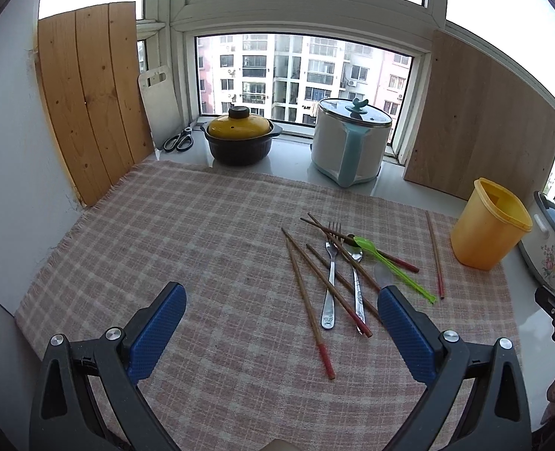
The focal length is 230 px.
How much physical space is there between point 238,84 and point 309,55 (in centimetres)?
23.4

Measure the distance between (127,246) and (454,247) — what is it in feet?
1.983

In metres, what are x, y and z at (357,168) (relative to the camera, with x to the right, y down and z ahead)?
(0.149, -0.106, 0.407)

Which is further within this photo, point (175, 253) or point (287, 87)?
point (287, 87)

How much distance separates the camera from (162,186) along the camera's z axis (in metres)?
0.454

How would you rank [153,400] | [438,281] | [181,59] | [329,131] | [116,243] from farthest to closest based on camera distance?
[181,59] > [329,131] > [116,243] > [438,281] > [153,400]

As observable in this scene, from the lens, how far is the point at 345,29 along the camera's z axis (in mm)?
384

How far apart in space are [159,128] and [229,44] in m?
0.318

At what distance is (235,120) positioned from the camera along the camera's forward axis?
1.548 ft

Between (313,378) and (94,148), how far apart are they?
58.1 cm

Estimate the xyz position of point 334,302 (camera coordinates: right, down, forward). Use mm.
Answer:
(77, 105, 295)

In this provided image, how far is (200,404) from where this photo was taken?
7.53 inches

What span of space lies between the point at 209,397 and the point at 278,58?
73.6 centimetres

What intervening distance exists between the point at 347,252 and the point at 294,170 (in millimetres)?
250

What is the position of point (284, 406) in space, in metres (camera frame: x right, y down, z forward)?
(0.007, 0.201, 0.198)

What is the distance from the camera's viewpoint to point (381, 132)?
1.325 feet

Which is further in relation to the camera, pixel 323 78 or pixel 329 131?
pixel 323 78

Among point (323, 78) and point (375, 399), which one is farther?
point (323, 78)

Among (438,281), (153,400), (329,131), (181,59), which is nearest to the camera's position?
(153,400)

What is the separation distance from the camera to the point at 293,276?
323mm

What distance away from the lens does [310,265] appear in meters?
0.333

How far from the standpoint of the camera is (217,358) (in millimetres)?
235

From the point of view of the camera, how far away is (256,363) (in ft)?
0.771
